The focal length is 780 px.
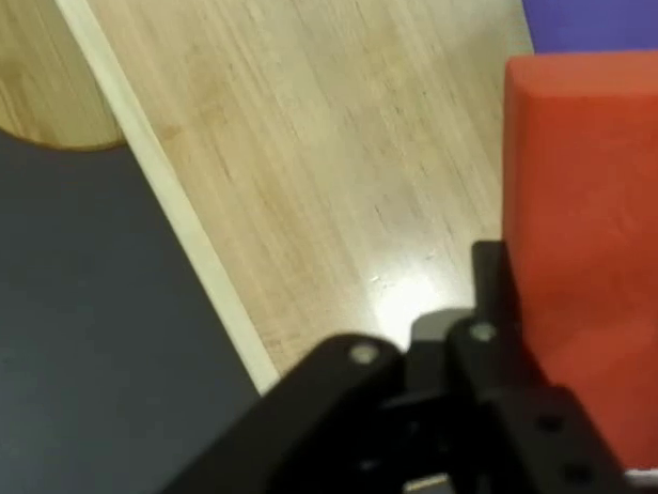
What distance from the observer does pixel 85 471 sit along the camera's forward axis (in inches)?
78.01

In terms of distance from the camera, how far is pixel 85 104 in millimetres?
868

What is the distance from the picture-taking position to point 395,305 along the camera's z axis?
48.1cm

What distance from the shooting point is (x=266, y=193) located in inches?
18.91

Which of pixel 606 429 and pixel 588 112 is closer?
pixel 588 112

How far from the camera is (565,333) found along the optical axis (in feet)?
0.455

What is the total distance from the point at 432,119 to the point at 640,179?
318 mm

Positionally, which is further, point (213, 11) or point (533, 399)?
point (213, 11)

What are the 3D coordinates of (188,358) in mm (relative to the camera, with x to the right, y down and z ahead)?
(-297, 240, 1789)

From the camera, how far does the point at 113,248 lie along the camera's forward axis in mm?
1752

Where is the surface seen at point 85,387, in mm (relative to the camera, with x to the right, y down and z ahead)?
(-536, 314, 1897)

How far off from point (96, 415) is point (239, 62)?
160.4 cm

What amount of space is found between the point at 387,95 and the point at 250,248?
0.426 feet

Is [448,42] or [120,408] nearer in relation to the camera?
[448,42]

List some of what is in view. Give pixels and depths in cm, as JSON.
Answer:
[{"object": "red block", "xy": [620, 175], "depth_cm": 12.4}]

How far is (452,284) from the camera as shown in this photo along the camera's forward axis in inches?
18.35

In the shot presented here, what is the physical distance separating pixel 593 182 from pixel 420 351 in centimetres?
4.0

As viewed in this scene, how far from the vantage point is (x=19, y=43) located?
867 millimetres
